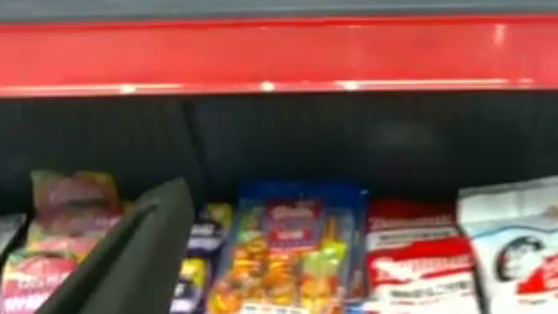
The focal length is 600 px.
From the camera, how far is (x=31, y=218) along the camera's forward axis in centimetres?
90.0

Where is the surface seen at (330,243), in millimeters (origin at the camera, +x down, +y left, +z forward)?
(104, -63, 706)

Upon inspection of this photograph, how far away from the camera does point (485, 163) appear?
751 mm

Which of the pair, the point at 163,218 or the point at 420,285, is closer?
the point at 163,218

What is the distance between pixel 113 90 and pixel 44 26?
1.95 inches

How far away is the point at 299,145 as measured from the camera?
0.772 metres

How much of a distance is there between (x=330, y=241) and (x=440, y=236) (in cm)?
13.1

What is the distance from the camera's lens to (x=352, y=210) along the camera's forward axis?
0.750m

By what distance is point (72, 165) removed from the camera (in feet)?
2.798

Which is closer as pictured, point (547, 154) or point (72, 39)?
point (72, 39)

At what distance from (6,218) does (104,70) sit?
58.5 cm

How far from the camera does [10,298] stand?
73.8cm

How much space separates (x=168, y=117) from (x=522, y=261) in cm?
46.3

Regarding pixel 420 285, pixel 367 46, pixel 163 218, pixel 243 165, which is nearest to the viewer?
pixel 163 218

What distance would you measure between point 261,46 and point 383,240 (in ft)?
1.380

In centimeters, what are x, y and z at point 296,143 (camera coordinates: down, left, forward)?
(-1.5, -2.5, 77.0)

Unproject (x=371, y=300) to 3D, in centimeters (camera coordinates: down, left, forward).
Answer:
(16.1, -10.3, 65.1)

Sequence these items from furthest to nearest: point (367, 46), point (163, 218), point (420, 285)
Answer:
point (420, 285), point (367, 46), point (163, 218)

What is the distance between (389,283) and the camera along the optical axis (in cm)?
64.1

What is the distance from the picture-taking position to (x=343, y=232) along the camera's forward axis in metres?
0.718

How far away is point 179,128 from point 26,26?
42.2 cm

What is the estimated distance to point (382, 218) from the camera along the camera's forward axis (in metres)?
0.757

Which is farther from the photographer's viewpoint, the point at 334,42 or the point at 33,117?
the point at 33,117
